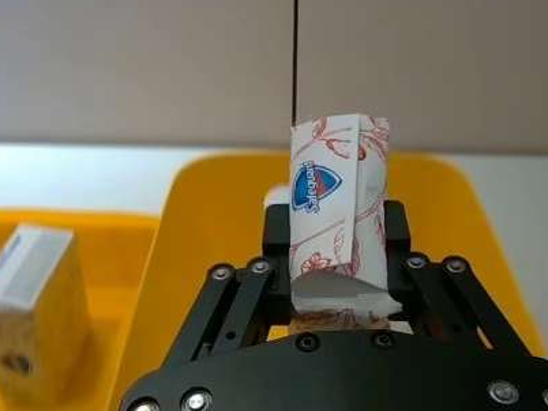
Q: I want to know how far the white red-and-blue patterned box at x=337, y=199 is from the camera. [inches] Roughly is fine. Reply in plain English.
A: The range from the camera to the white red-and-blue patterned box at x=337, y=199 is 6 in.
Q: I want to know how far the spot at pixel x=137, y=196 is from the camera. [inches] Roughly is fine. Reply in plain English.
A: The range from the camera to the spot at pixel x=137, y=196 is 20 in.
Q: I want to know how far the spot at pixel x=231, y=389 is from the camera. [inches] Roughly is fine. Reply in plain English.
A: The range from the camera to the spot at pixel x=231, y=389 is 5 in.
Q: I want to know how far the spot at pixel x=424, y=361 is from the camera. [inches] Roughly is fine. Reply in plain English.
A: The range from the camera to the spot at pixel x=424, y=361 is 5 in.
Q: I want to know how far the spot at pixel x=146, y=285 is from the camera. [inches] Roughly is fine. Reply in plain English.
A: The range from the camera to the spot at pixel x=146, y=285 is 12 in.
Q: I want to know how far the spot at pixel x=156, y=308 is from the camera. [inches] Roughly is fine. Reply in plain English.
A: The range from the camera to the spot at pixel x=156, y=308 is 12 in.
